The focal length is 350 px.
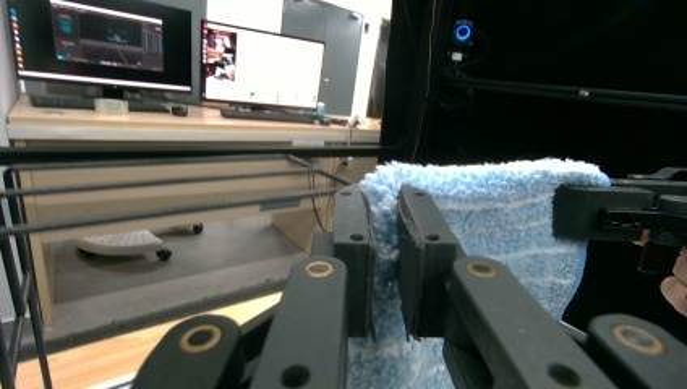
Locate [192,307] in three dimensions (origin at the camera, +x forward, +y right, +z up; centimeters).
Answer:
(145.2, -63.1, -46.6)

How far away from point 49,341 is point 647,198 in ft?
5.277

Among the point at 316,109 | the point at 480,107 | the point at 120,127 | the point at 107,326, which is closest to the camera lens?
the point at 120,127

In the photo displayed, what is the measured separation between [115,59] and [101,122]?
1.514 ft

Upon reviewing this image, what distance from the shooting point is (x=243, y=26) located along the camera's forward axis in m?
1.629

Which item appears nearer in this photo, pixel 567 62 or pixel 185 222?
pixel 567 62

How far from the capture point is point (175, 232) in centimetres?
204.0

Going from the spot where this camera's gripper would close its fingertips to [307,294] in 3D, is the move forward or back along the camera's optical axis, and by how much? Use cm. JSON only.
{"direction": "back", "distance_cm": 4.9}

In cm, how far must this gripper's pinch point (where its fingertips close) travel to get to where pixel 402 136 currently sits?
150.6

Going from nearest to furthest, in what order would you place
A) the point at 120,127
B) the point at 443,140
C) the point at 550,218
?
the point at 550,218 → the point at 120,127 → the point at 443,140

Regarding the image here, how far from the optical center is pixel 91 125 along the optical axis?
1.110 meters

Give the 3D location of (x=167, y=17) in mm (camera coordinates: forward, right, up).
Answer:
(1494, -755, 761)

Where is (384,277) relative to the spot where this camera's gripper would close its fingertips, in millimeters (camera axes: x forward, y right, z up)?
(-19, 1, -15)

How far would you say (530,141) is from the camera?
1.336 m

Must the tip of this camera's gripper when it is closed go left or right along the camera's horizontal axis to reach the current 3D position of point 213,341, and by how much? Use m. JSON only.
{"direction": "left", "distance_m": 0.031}

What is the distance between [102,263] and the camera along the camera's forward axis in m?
1.644

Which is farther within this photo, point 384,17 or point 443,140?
point 384,17

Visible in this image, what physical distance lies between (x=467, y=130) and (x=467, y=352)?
1.591 meters

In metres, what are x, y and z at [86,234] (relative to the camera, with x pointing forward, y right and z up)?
(1.253, -0.924, -0.142)

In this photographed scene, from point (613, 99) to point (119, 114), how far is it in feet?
5.390

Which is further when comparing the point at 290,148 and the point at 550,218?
the point at 290,148

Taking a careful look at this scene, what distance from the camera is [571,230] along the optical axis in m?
0.158

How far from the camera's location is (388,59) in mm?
1409

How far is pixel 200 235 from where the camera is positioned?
2042 millimetres

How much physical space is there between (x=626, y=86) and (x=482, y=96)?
49.1 centimetres

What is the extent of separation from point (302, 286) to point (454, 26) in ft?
5.305

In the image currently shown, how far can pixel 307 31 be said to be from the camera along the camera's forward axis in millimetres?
4778
